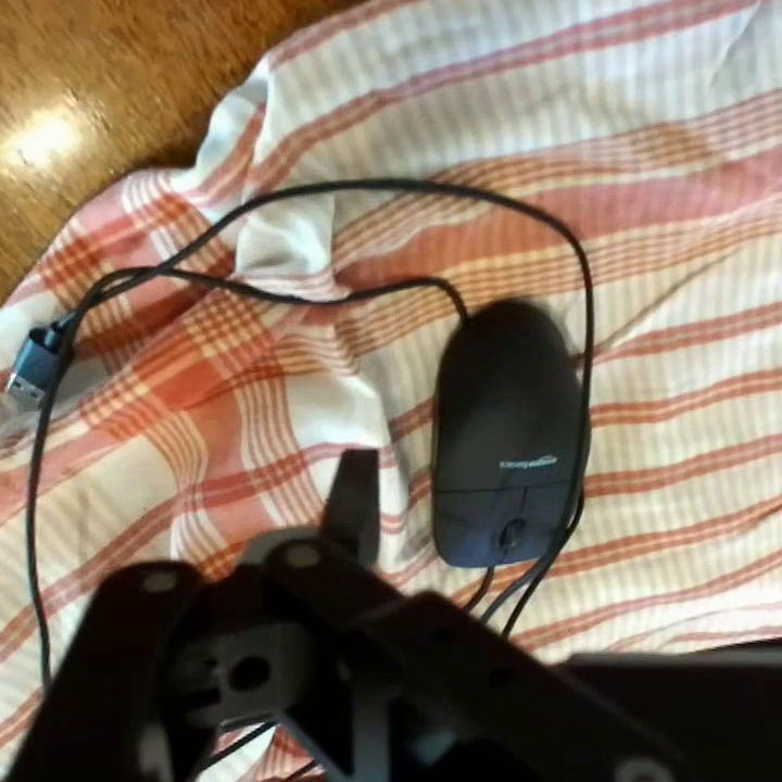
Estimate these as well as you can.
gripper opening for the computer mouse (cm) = 5
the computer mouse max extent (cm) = 10
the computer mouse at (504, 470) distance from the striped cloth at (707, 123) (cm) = 13
